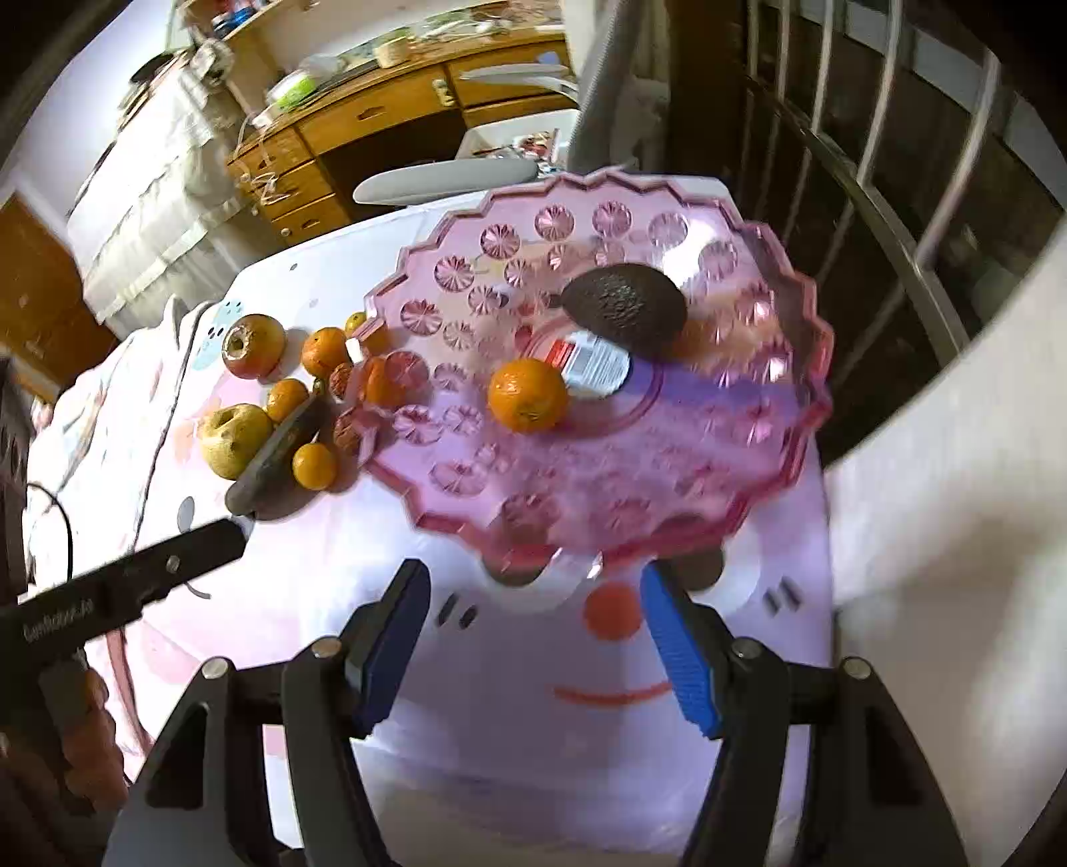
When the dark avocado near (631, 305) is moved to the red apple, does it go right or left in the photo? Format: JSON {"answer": "left"}
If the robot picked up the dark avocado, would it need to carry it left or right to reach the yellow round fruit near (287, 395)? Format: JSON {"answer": "left"}
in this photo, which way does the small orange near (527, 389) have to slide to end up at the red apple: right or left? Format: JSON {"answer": "left"}
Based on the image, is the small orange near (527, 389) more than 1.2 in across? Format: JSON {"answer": true}
